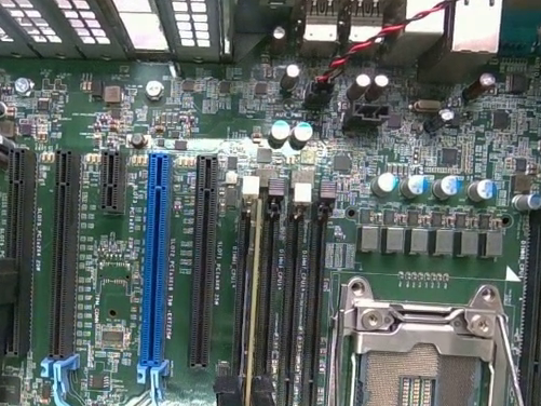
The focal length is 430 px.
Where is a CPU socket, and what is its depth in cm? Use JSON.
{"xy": [421, 367], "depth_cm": 18.3}
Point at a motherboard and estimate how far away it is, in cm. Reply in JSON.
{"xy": [200, 225], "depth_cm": 18.2}
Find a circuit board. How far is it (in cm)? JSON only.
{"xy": [217, 111], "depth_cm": 18.8}
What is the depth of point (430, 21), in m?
0.155
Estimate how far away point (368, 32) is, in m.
0.170
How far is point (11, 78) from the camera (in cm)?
19.1
